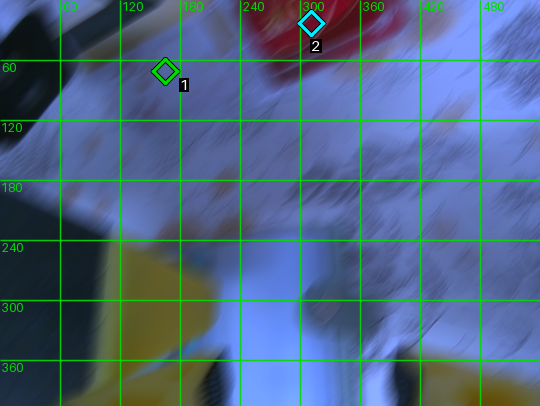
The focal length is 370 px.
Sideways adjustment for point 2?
0.4 centimeters right

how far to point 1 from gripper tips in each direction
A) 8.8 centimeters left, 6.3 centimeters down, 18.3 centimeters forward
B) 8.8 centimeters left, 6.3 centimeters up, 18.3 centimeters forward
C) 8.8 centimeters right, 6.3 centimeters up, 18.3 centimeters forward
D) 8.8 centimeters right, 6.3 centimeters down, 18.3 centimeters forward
B)

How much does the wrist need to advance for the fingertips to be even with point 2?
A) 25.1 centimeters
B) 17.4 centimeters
B)

